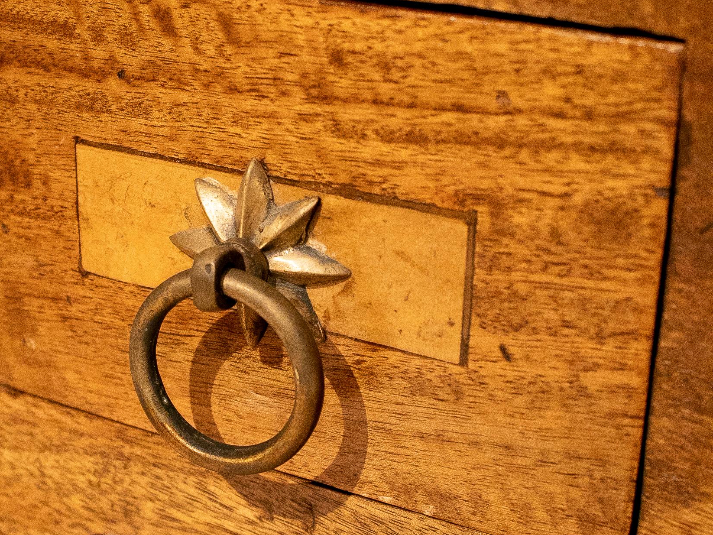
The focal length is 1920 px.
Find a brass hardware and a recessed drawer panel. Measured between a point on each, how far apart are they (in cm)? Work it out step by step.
Brass hardware: at (263, 295), depth ≈ 55.5 cm
Recessed drawer panel: at (400, 200), depth ≈ 56.2 cm
Offset in the image plane ≈ 4.9 cm
Depth offset = 56.2 - 55.5 = 0.7 cm
Distance = sqrt(offset in the image plane^2 + depth offset^2) = sqrt(4.9^2 + 0.7^2) = 4.9 cm
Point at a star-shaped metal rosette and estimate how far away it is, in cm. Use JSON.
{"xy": [269, 239], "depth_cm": 58.2}
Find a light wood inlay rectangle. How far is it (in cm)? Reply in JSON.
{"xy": [348, 228], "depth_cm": 57.5}
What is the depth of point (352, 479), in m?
0.61
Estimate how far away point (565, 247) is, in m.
0.54
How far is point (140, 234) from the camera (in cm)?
62.3
